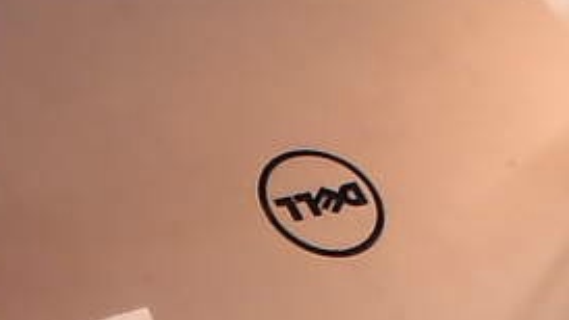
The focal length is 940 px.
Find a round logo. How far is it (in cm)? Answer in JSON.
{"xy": [318, 198], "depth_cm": 28.5}
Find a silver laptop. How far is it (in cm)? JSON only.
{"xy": [424, 267], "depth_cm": 28.4}
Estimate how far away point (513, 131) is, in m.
0.346
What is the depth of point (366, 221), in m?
0.287
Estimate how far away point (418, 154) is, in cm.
31.6
